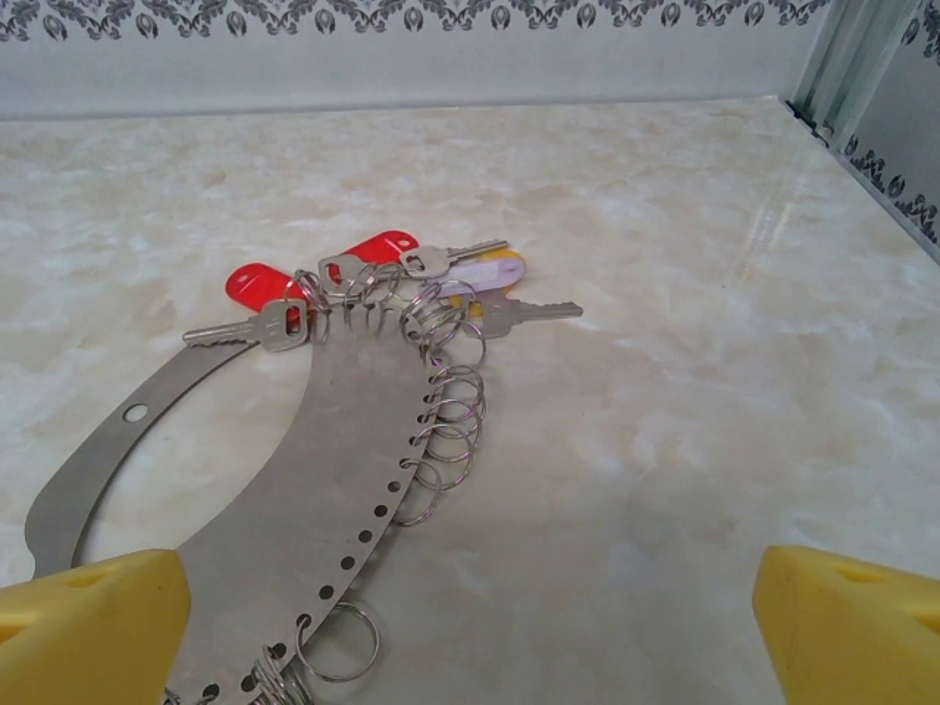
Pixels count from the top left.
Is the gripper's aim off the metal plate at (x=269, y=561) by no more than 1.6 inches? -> No.
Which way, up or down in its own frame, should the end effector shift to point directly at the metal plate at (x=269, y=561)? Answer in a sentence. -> For pointing at the metal plate at (x=269, y=561), the required vertical shift in the gripper frame is down.
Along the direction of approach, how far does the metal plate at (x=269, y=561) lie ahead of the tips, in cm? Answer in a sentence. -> The metal plate at (x=269, y=561) lies ahead of the gripper tips, along the gripper axis, by 6.4 centimeters.
